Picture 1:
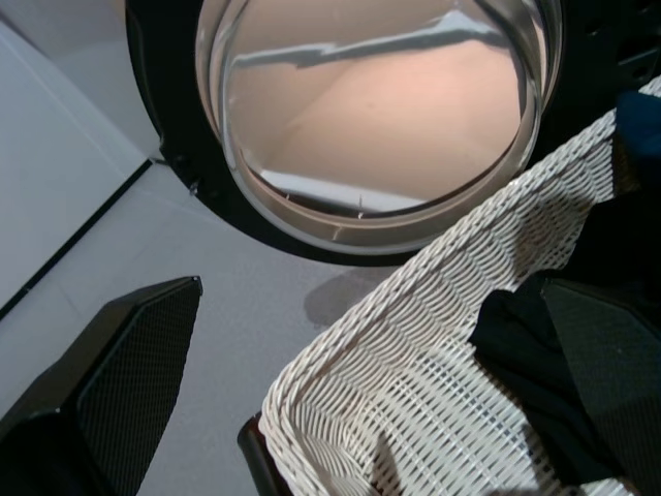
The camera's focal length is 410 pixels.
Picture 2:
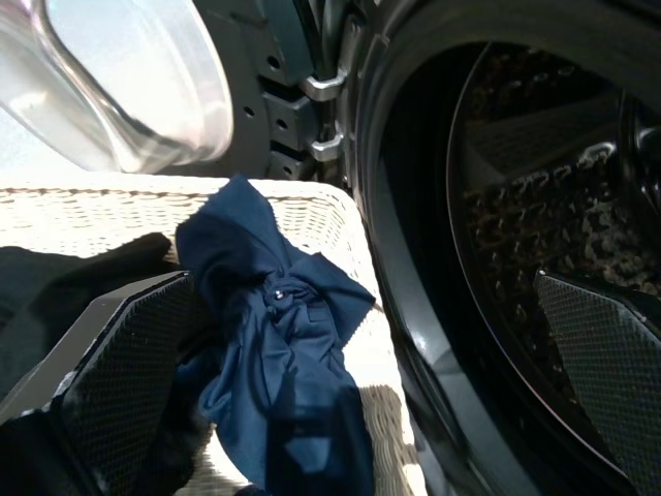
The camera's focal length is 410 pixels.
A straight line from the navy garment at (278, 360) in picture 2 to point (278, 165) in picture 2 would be 7.0 in long.
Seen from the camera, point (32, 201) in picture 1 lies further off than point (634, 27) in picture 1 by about 42.8 in.
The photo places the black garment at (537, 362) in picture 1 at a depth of 9.2 in.
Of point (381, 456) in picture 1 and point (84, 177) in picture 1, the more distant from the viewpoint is point (84, 177) in picture 1.
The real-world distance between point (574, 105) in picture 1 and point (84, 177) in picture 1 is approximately 62.8 in.
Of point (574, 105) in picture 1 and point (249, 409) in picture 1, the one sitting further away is point (249, 409) in picture 1.
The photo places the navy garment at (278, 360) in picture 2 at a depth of 11.3 in.
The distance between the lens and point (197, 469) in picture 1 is 27.4 in.
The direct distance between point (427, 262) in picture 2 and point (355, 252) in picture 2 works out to 2.7 in.
